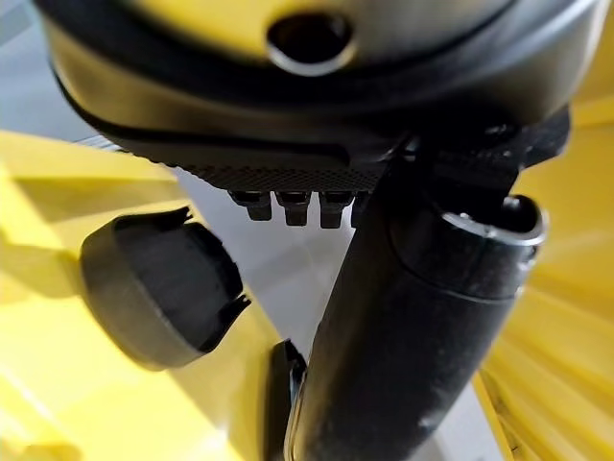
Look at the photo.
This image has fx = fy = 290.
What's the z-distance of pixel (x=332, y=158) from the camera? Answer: around 62 millimetres
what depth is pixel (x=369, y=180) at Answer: around 75 millimetres
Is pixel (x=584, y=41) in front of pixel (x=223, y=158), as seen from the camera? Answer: yes
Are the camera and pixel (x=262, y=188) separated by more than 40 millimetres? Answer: yes
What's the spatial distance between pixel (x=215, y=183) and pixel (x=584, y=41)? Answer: around 83 millimetres
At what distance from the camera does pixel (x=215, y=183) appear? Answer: around 83 millimetres
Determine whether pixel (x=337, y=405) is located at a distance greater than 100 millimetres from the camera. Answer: no
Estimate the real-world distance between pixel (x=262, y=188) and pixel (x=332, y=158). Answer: around 32 millimetres
